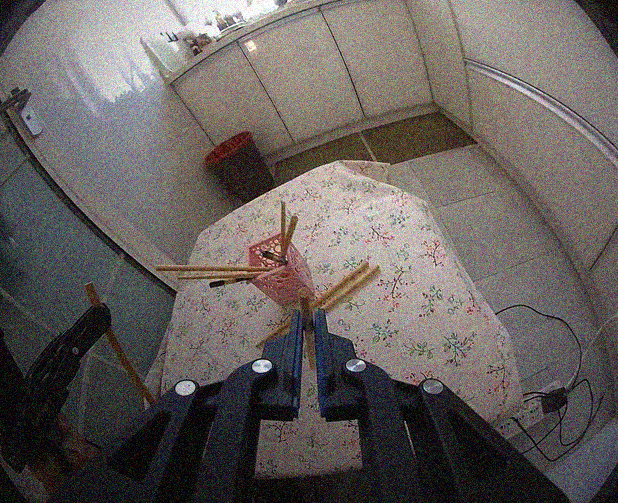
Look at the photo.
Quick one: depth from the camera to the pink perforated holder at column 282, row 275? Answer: Relative to the camera, the pink perforated holder at column 282, row 275 sits at a depth of 37.2 centimeters.
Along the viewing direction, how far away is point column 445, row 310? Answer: The distance from the camera to point column 445, row 310 is 31.1 centimeters.
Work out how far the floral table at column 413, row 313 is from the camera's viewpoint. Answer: In this image, the depth of the floral table at column 413, row 313 is roughly 33.1 centimeters.
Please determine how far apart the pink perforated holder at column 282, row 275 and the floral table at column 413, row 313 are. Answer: From the pink perforated holder at column 282, row 275 to the floral table at column 413, row 313 it is 20.4 centimeters.
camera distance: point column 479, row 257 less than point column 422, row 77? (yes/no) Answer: Yes.
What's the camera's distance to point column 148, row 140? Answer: From the viewpoint of this photo, point column 148, row 140 is 74.1 centimeters away.
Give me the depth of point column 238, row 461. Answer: Measured from the camera, point column 238, row 461 is 4.0 centimeters away.
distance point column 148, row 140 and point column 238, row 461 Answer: The distance separating point column 148, row 140 and point column 238, row 461 is roughly 105.0 centimeters.
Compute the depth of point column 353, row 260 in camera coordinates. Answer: The depth of point column 353, row 260 is 43.4 centimeters.
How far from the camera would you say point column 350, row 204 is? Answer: Along the camera's viewing axis, point column 350, row 204 is 52.6 centimeters out.
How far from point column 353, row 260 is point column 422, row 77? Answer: Measured in 3D, the distance from point column 422, row 77 to point column 353, row 260 is 114.2 centimeters.
